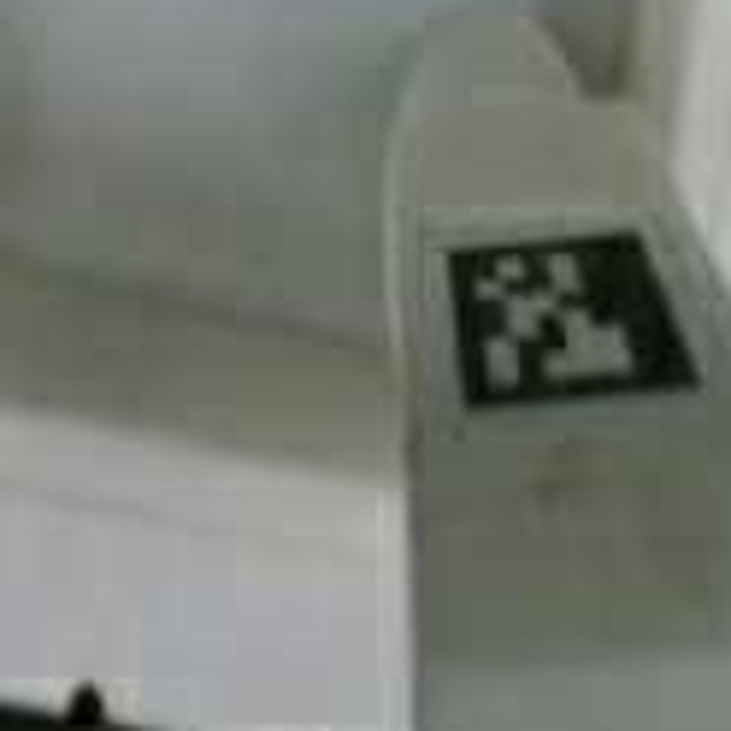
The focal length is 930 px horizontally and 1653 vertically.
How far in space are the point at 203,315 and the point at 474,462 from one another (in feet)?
0.27

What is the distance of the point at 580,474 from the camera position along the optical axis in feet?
0.24

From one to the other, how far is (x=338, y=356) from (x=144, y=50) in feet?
0.13

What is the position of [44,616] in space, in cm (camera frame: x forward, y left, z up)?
(13.3, 4.4, -1.9)

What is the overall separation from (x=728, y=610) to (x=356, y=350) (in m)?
0.09

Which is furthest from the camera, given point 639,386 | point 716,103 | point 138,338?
point 138,338

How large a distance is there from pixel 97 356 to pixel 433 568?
83 mm

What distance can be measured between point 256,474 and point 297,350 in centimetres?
2.1

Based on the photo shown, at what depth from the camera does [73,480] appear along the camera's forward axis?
0.13m

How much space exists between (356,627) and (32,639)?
0.04 meters

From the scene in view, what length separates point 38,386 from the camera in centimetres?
13.0

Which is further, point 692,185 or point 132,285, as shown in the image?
point 132,285

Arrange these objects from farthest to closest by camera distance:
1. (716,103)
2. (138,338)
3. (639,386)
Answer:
1. (138,338)
2. (716,103)
3. (639,386)

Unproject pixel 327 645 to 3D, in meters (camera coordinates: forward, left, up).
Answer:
(0.136, 0.005, -0.023)

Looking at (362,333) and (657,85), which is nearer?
(657,85)

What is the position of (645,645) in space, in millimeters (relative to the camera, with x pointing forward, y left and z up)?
(61, -19, -10)

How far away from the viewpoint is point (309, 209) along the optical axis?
0.15 meters

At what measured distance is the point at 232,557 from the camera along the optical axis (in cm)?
13.2

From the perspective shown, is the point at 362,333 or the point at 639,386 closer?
the point at 639,386

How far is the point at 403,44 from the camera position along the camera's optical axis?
14.1 cm

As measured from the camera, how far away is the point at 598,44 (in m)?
0.14

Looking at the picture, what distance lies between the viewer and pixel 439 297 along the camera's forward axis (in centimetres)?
9.1

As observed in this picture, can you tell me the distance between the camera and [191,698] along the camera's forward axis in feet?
0.45
